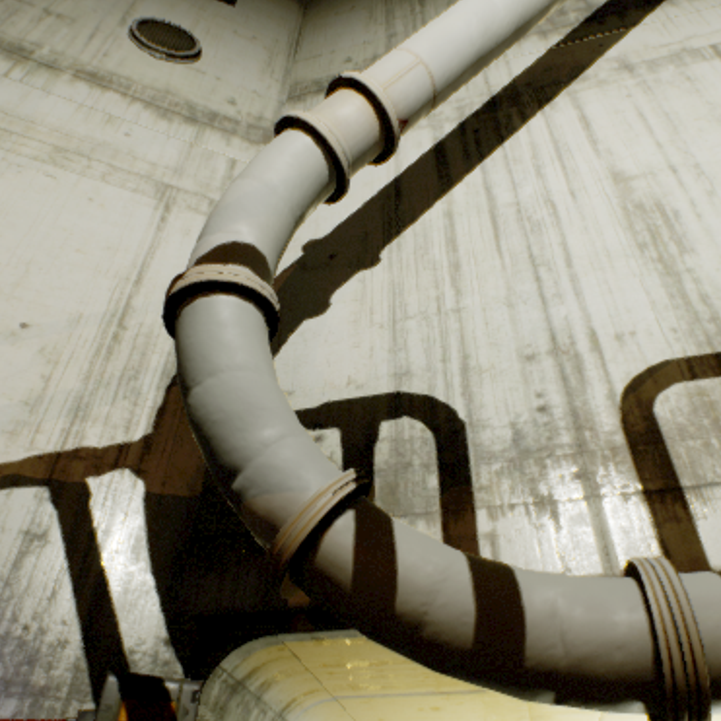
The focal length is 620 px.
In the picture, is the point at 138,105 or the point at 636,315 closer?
the point at 636,315

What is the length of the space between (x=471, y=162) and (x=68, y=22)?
4.82m

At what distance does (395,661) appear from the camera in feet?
11.4

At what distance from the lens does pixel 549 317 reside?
4211mm

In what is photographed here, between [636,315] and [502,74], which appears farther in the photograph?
[502,74]

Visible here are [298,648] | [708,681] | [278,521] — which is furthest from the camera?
[298,648]

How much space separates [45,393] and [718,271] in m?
4.40

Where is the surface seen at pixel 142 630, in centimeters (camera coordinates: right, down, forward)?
(-117, 145, 319)

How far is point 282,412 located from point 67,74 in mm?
5319

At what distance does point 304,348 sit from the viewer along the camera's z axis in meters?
4.59

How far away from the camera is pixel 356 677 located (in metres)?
3.70

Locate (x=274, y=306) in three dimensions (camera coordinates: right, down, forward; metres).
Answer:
(-0.48, -0.29, 3.50)

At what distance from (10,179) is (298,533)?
4286 mm

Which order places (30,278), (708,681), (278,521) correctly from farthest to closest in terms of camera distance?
(30,278)
(278,521)
(708,681)

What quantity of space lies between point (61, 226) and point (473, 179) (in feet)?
11.3

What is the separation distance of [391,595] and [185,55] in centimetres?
706

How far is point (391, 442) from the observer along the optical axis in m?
3.79

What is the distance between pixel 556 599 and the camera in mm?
2310

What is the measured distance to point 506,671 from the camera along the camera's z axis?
88.7 inches

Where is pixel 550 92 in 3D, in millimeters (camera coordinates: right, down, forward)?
(1841, -2568, 6338)

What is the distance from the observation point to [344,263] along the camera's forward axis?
17.1 ft

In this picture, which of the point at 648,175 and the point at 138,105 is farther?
the point at 138,105

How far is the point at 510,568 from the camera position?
249 cm
